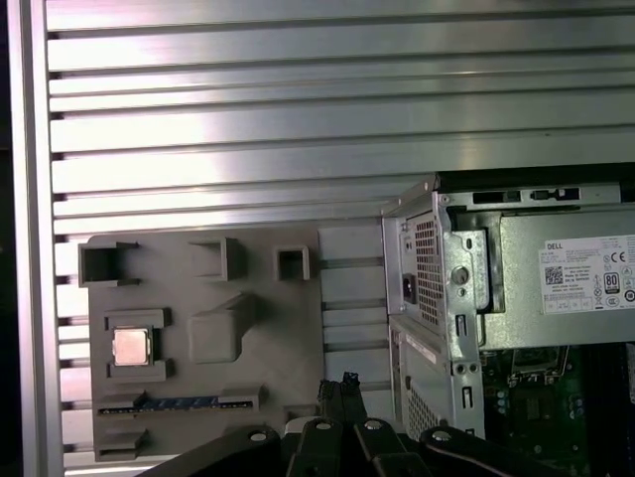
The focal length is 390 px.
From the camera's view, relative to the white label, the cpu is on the left.
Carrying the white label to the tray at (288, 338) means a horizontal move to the left in the frame.
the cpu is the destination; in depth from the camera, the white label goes farther
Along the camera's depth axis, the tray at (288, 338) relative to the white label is farther.
